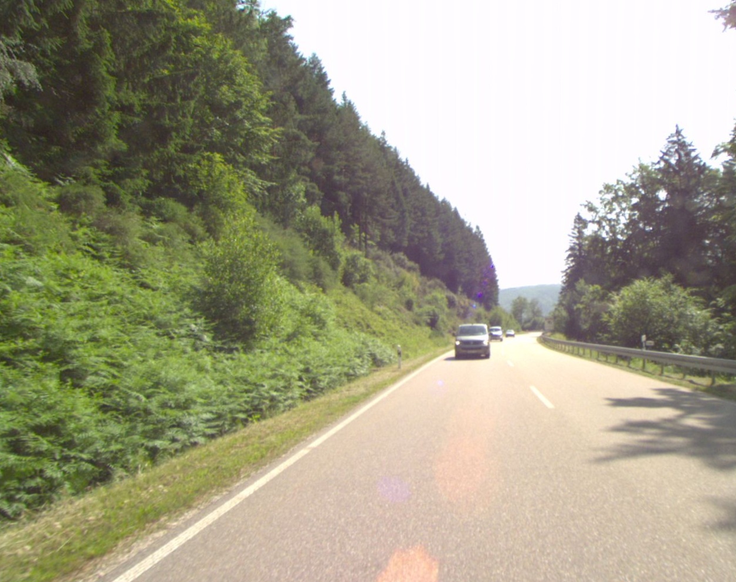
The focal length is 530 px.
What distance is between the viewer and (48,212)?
48.6 ft

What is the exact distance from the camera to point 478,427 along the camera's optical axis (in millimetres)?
8761

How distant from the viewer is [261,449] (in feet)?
27.2

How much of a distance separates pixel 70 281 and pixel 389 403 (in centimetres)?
675

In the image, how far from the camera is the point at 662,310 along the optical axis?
1279 inches

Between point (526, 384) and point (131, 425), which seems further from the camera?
point (526, 384)

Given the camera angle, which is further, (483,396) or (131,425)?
(483,396)

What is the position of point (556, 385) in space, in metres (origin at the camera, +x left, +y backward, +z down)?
(-5.49, -14.49, 2.72)

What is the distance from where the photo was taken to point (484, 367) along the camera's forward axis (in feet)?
72.9

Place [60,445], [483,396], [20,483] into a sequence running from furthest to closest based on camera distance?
[483,396]
[60,445]
[20,483]

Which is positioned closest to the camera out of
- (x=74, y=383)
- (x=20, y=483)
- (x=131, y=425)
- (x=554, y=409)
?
(x=20, y=483)

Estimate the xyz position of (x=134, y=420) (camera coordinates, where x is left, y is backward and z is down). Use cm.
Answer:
(327, -837, 192)

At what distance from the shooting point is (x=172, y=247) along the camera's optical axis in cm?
2040

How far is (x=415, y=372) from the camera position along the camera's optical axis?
2112 cm

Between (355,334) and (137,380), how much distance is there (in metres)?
19.8

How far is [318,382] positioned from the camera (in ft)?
51.5

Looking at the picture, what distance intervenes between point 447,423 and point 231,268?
359 inches

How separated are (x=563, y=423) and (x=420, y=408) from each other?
3.45 m

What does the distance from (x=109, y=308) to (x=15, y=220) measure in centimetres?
230

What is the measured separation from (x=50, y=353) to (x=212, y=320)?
6884 millimetres

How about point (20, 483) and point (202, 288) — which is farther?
point (202, 288)

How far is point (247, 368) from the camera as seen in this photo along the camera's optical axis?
1372 cm

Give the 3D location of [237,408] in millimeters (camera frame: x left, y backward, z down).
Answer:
(2451, -11055, 2367)
